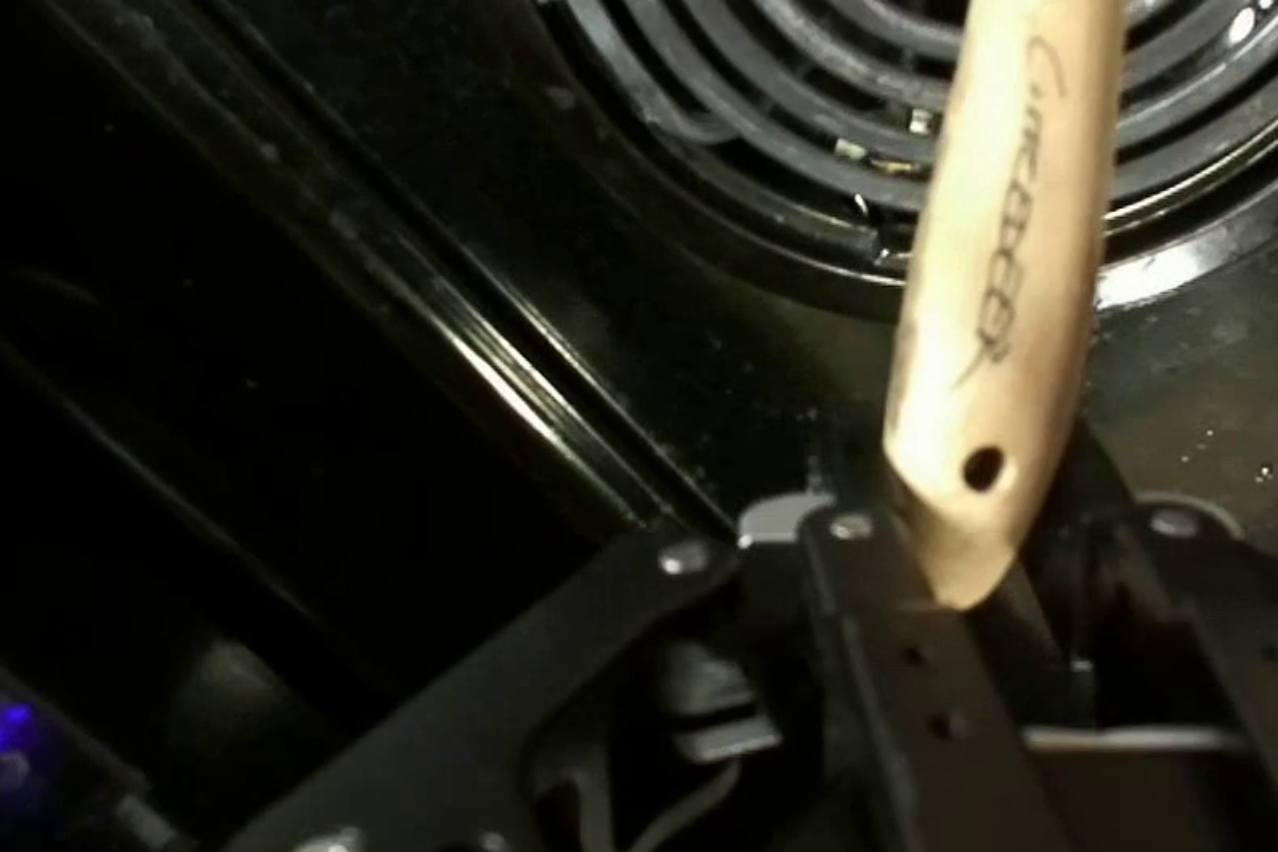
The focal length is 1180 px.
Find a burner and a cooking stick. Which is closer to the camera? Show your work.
Burner: pixel (759, 10), depth ≈ 25.1 cm
Cooking stick: pixel (1001, 283), depth ≈ 13.6 cm
Compare the depths: 13.6 < 25.1
Closer: cooking stick
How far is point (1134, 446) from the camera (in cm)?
30.3
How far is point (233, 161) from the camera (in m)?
0.270
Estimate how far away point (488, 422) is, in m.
0.292
